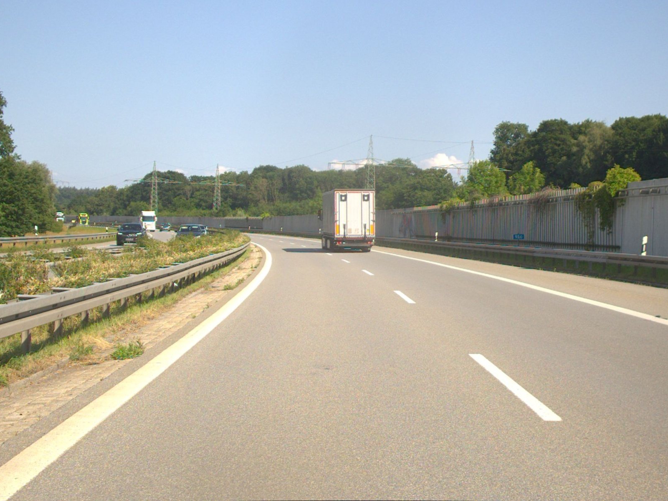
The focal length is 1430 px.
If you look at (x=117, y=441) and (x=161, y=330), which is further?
(x=161, y=330)

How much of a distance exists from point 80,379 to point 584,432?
616 cm

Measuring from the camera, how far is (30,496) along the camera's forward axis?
26.8ft

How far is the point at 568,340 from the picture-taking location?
761 inches

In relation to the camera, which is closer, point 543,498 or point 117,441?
point 543,498

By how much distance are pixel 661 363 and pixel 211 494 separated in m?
8.90

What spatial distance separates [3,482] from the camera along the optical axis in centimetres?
857

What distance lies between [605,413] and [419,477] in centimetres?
347

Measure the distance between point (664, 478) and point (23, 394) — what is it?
688cm

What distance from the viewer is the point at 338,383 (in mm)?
13976

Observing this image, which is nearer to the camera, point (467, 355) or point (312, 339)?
point (467, 355)

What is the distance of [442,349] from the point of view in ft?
58.5

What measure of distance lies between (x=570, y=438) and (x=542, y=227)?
57.8 metres

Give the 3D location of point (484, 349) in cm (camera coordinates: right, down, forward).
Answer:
(187, 123, 1783)

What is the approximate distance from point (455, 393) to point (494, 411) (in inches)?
54.6

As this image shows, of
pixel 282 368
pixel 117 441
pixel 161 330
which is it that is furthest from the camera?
pixel 161 330

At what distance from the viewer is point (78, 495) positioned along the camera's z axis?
8.12 meters

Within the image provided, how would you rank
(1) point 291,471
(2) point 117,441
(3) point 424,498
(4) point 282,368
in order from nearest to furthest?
(3) point 424,498 → (1) point 291,471 → (2) point 117,441 → (4) point 282,368

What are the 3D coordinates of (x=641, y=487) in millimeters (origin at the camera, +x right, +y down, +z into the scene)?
(1809, 1384, 8394)

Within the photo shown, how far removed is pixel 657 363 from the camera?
52.5ft

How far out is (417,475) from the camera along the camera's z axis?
871cm

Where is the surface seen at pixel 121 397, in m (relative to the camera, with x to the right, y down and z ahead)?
(-1.91, 1.31, 12.88)

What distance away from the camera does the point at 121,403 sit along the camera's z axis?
1238cm
